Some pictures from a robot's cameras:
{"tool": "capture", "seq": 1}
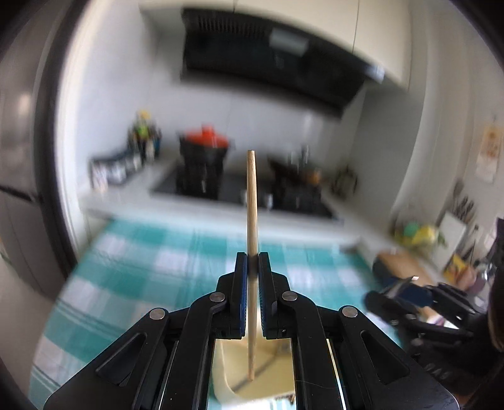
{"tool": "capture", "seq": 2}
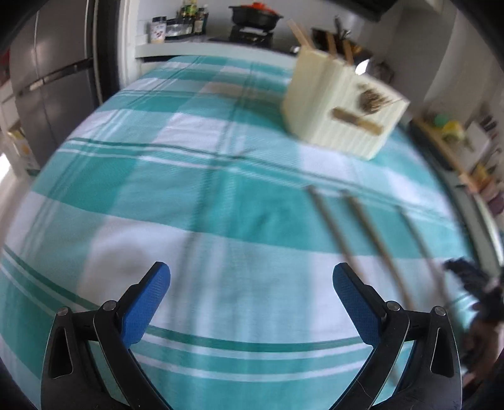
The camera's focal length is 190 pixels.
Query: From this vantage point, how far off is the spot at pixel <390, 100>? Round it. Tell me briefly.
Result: Maybe 18cm.
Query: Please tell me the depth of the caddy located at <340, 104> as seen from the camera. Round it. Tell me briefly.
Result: Looks like 20cm.
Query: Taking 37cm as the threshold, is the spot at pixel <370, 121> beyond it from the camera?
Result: no
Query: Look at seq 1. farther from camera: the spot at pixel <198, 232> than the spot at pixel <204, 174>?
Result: no
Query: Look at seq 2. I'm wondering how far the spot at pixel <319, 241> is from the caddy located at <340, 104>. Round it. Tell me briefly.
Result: 17cm or so.
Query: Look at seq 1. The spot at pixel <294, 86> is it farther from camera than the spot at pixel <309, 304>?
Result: yes
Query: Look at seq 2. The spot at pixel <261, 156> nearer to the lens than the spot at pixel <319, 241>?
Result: no
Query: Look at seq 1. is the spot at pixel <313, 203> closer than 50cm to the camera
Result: no
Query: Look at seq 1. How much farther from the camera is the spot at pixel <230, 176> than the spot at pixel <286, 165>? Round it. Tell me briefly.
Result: Depth difference is 20cm.
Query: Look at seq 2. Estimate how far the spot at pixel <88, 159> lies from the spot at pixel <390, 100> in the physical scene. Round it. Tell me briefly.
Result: Around 39cm.
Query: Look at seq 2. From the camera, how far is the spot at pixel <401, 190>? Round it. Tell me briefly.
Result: I'd estimate 25cm.
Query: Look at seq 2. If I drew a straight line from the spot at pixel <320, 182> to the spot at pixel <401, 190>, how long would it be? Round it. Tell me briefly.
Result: Best guess: 17cm.
